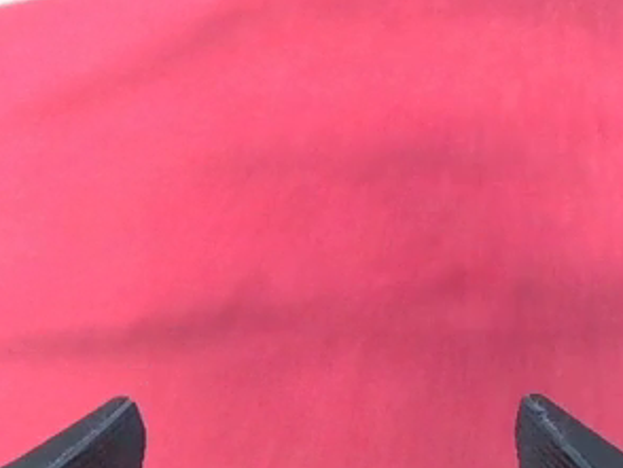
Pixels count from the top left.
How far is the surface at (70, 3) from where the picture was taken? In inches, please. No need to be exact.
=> 10
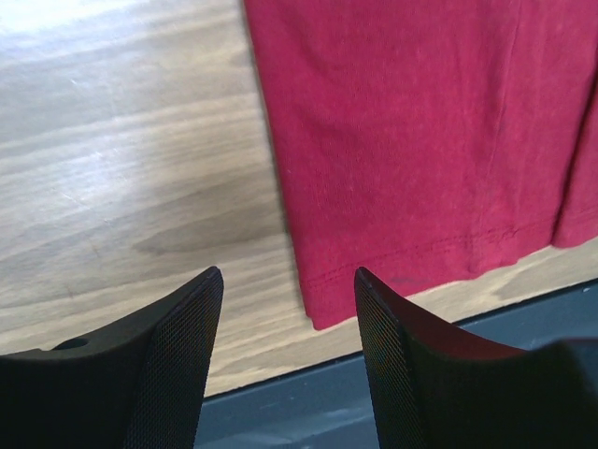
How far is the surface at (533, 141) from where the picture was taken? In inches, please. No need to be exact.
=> 7
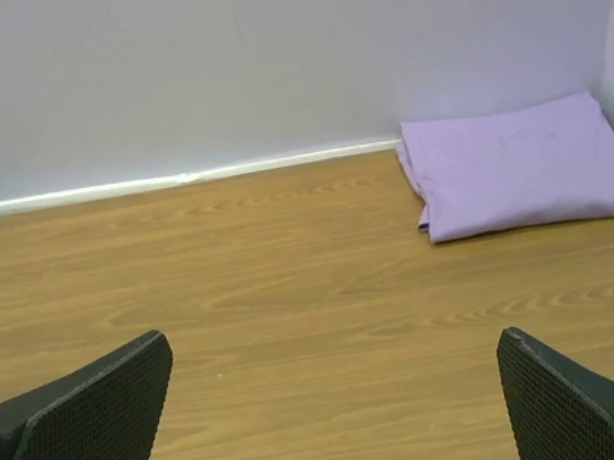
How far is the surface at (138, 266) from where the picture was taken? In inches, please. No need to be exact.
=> 26
